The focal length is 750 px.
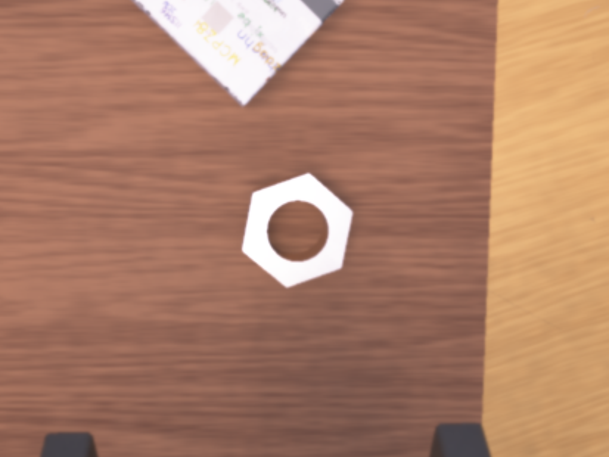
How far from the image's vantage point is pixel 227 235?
1.005 ft

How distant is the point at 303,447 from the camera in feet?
1.055

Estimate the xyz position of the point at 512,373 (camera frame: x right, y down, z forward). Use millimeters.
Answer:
(89, 62, 328)

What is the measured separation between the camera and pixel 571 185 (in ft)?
1.047

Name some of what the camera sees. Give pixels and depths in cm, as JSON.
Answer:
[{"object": "nut", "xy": [314, 255], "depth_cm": 29.3}]

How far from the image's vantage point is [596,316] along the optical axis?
1.077 ft

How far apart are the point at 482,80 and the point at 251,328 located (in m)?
0.139

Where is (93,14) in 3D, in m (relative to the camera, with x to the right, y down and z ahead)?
(-0.083, -0.084, 0.289)

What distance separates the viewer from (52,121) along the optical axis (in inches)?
11.55

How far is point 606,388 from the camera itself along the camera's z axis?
0.333 meters

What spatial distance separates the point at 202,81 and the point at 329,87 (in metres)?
0.051

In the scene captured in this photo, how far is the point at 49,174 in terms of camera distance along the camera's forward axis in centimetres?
29.6

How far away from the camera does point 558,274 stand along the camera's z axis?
32.4cm
